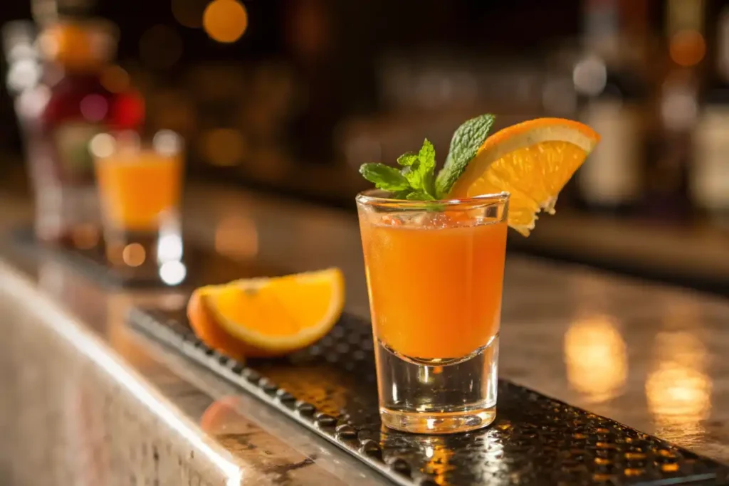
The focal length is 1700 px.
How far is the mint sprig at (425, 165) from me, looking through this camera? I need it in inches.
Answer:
21.5
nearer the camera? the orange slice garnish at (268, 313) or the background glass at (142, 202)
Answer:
orange slice garnish
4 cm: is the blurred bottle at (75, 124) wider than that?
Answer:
Yes.
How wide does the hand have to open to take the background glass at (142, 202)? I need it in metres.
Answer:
0.040
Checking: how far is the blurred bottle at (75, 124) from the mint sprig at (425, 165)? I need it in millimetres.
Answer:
440
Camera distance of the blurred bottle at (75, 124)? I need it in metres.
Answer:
0.946
